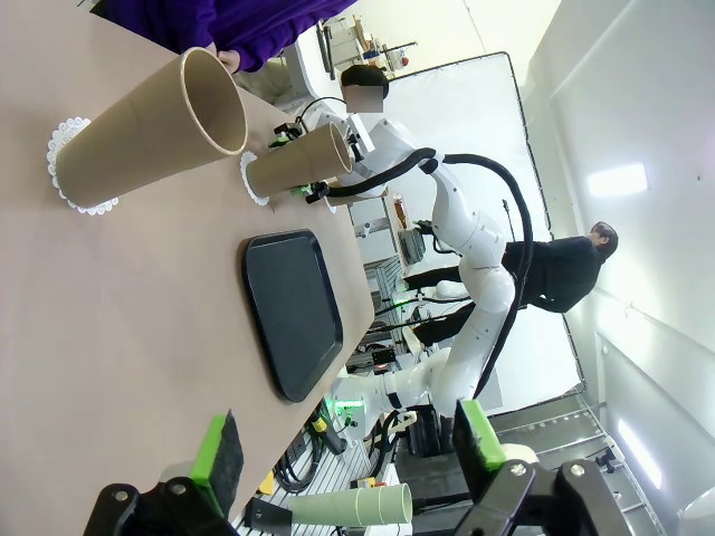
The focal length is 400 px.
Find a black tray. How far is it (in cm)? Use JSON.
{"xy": [286, 279], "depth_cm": 69.3}
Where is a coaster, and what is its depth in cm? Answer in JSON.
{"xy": [70, 127], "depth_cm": 28.4}
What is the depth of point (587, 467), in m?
0.093
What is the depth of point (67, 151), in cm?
25.9
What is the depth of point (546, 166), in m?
3.825
